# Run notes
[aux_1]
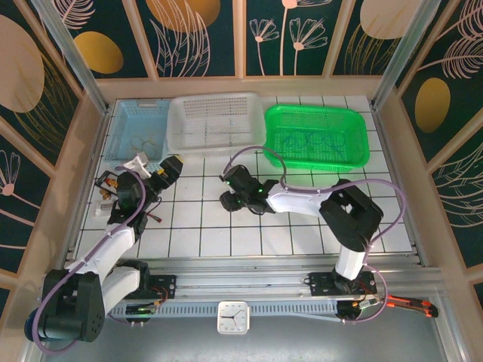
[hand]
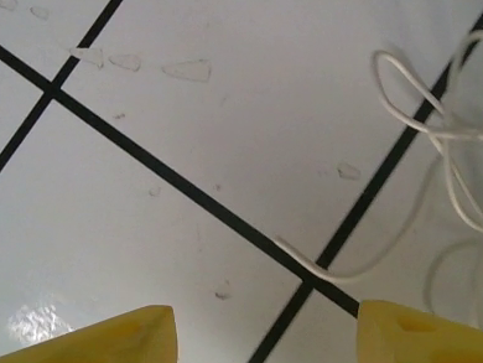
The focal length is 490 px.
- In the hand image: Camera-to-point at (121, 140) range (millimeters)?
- 151 mm
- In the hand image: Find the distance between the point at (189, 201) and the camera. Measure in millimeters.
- 145 mm
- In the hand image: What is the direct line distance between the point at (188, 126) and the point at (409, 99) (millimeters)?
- 65 mm
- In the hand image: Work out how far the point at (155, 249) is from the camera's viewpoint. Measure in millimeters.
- 145 mm
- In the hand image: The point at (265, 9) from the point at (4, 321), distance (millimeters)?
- 123 mm
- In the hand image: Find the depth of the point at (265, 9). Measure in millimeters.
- 147 mm
